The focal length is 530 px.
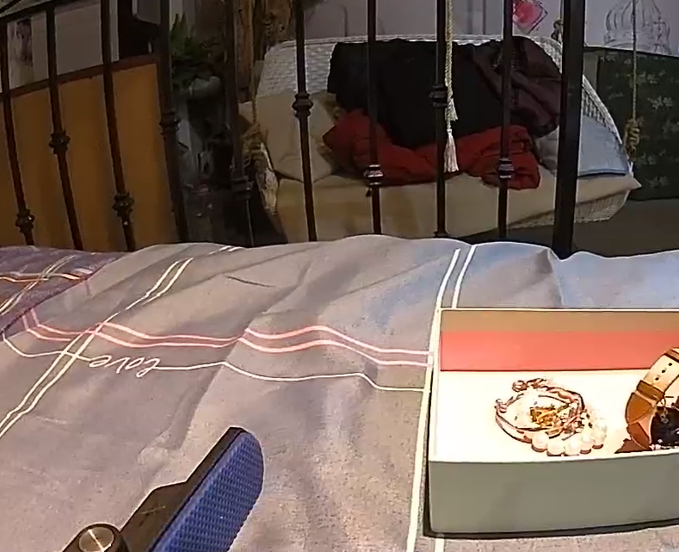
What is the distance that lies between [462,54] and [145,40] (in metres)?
0.990

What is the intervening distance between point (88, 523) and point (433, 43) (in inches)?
67.63

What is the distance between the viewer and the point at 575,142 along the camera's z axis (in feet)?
2.769

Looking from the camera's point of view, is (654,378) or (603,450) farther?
(603,450)

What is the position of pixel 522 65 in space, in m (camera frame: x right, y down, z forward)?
(0.598, -0.732, 1.635)

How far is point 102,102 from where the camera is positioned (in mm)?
817

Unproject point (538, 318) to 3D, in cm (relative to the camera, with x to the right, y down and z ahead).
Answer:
(13.1, 2.8, 33.2)

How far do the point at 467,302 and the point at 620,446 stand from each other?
19.9 cm

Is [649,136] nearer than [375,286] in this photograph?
No

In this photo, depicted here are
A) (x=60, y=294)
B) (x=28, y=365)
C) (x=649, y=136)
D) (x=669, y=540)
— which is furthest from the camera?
(x=649, y=136)

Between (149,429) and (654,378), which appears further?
(149,429)

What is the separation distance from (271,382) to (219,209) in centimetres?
179.1

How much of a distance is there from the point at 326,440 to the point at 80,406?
193mm

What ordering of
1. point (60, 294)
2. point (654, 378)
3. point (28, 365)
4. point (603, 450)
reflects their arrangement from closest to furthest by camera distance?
1. point (654, 378)
2. point (603, 450)
3. point (28, 365)
4. point (60, 294)

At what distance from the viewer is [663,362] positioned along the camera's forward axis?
0.247 meters

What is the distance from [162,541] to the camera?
7.6 cm

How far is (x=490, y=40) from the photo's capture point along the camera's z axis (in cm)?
177.7

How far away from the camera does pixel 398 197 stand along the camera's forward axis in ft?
4.442

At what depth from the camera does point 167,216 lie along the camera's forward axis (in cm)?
90.8

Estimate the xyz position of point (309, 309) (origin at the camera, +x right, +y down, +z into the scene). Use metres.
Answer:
(-0.025, 0.027, 0.427)

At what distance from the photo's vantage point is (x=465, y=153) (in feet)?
4.669

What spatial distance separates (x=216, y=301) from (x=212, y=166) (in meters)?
1.841

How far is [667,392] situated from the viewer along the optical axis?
0.239 meters
